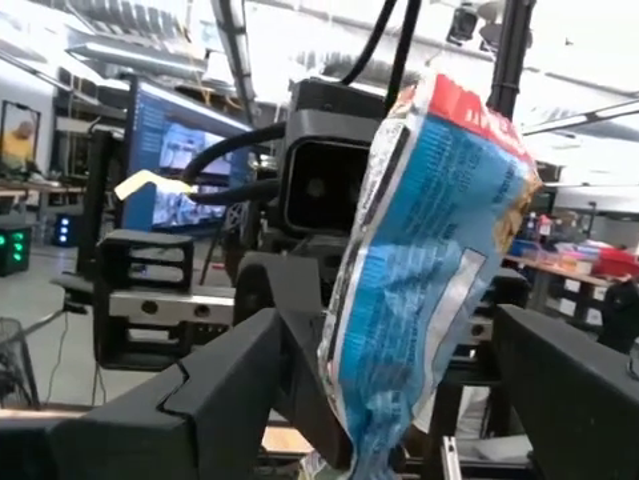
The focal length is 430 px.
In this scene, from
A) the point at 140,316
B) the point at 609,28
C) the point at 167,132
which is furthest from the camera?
the point at 609,28

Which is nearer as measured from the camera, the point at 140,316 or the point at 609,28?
the point at 140,316

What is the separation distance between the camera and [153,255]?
18.3 cm

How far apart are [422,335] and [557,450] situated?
3.4 cm

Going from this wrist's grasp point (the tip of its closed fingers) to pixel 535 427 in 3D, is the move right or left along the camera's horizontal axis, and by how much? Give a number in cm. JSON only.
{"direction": "right", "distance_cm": 2.7}

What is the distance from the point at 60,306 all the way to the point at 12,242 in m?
1.184

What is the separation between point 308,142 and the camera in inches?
7.19

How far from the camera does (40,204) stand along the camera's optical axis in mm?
4960

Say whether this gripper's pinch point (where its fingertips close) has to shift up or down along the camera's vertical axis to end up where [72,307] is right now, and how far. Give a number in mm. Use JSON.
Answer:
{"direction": "down", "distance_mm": 162}

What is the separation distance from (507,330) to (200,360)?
0.066 m

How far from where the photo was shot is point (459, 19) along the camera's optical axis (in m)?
3.281

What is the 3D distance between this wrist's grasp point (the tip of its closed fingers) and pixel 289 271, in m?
0.058

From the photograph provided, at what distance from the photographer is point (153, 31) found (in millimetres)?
4476

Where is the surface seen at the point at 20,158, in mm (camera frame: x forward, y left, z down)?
(4867, 3247, -891)

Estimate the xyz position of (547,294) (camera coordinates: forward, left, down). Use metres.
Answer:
(4.694, -2.581, 0.609)

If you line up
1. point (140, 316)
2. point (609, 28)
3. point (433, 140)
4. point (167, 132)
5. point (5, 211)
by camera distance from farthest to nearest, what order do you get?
point (5, 211) → point (609, 28) → point (167, 132) → point (140, 316) → point (433, 140)

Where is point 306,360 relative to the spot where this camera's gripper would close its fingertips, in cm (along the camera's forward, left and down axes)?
(1.5, 2.0, 1.4)

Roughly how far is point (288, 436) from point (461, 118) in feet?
2.670

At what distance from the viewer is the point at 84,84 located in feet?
16.792

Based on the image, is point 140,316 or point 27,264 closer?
point 140,316

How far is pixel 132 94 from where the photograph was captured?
1.013 metres

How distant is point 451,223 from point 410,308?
0.021 m

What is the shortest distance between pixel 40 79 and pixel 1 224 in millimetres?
1757

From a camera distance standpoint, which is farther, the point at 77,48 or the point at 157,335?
the point at 77,48

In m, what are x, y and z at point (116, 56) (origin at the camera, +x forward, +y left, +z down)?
(4.906, 2.242, -2.028)

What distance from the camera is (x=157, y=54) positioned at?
493.8cm

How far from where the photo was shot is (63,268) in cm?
488.4
